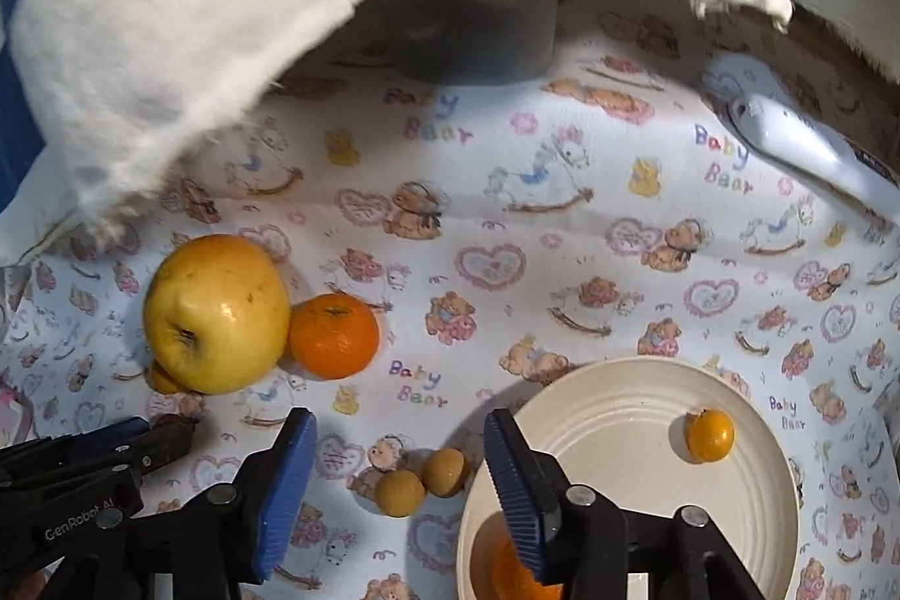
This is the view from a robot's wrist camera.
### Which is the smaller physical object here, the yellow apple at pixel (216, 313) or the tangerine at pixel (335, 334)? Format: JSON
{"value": "tangerine"}

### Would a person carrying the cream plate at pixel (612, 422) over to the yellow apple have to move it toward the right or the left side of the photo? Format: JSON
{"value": "left"}

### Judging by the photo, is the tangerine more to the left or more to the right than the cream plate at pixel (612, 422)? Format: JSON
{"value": "left"}

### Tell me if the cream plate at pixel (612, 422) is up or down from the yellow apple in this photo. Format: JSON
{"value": "down"}

